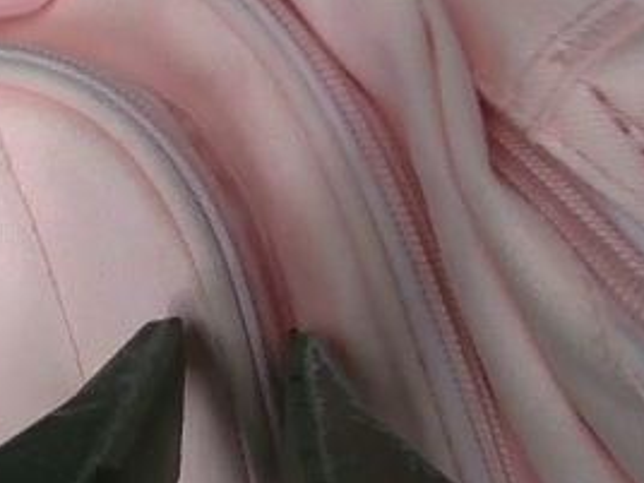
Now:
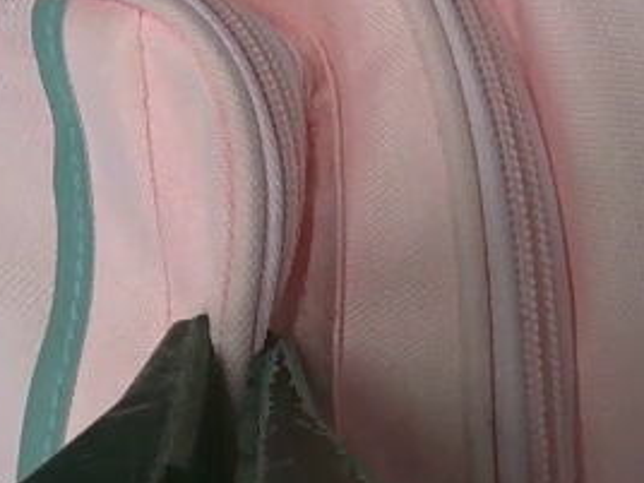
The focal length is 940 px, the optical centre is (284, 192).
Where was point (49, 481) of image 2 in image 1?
on the gripper
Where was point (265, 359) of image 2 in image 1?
on the gripper
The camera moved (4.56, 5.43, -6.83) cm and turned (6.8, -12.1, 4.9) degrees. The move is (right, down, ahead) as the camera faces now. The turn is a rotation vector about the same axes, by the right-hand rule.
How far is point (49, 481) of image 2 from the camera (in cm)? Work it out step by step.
Match in image 1: it moves with the camera, so can't triangulate
Estimated depth ≈ 8.4 cm
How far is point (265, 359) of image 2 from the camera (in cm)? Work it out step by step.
Match in image 1: it moves with the camera, so can't triangulate
Estimated depth ≈ 12.6 cm
